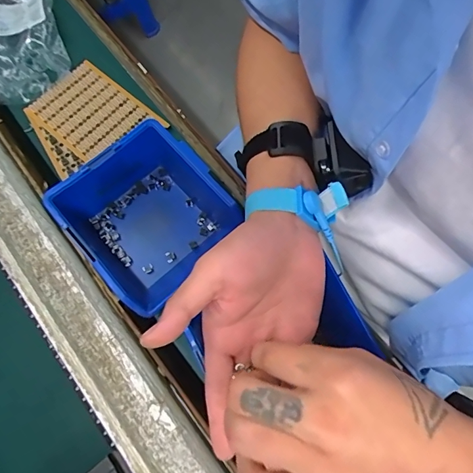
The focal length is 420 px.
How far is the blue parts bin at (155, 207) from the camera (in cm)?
38.0
